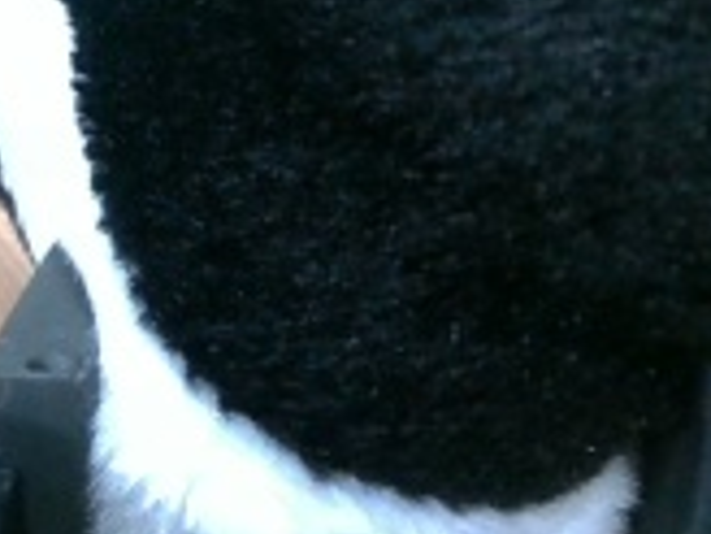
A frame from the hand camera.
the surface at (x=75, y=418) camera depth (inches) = 2.9
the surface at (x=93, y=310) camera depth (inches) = 3.2
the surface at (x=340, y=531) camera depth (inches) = 3.6
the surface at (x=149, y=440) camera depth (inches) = 3.0
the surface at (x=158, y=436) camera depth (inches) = 3.0
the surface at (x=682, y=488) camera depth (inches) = 3.1
